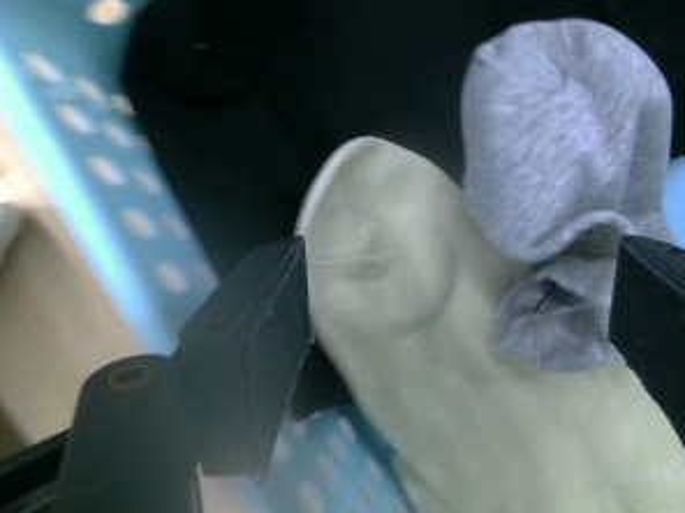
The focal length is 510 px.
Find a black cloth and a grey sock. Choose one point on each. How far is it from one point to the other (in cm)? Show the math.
Black cloth: at (285, 63), depth: about 17.9 cm
Grey sock: at (568, 100), depth: about 14.5 cm
Difference in the image plane: about 9.3 cm
Depth difference = 17.9 - 14.5 = 3.4 cm
Straight-line distance = sqrt(difference in the image plane^2 + depth difference^2) = sqrt(9.3^2 + 3.4^2) = 9.9 cm
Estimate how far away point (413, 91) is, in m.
0.180
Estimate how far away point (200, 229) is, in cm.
14.2
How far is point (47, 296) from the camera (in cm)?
18.5
